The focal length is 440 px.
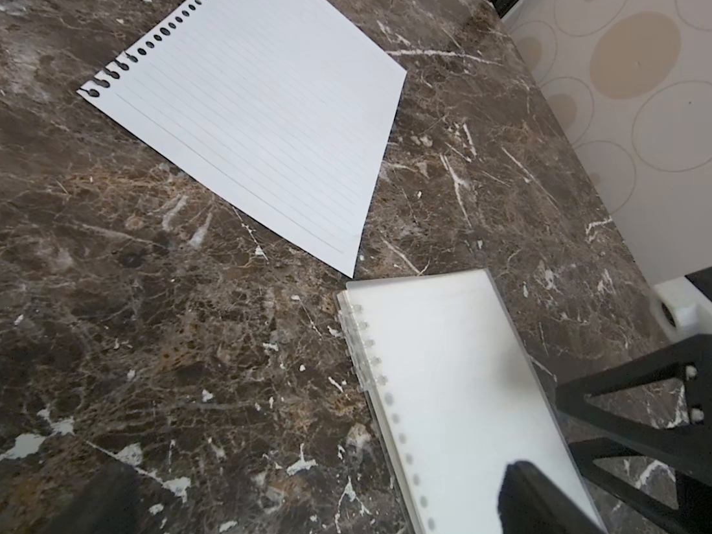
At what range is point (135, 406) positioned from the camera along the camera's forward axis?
0.17 meters

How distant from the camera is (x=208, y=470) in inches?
7.05

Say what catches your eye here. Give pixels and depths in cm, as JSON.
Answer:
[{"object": "lined page", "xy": [250, 122], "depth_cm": 27.2}]

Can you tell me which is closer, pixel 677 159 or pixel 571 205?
pixel 571 205

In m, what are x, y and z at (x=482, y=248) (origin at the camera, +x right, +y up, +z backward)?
(0.101, 0.015, -0.370)

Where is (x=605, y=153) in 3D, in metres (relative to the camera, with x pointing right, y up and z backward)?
(0.346, 0.151, -0.639)

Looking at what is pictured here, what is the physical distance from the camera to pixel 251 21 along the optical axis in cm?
31.6

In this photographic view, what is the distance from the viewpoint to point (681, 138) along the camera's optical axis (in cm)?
57.6

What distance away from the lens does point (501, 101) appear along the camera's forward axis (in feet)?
1.73

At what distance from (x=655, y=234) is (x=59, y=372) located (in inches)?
26.42

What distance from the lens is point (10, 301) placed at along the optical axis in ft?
0.52

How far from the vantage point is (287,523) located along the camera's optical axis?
0.19m

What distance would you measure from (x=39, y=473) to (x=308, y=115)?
0.25 meters

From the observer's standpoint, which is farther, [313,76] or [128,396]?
[313,76]

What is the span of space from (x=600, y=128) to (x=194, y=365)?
0.65 metres

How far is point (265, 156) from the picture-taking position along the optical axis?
0.883 feet

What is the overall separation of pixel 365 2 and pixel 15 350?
421mm

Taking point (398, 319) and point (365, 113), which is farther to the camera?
point (365, 113)
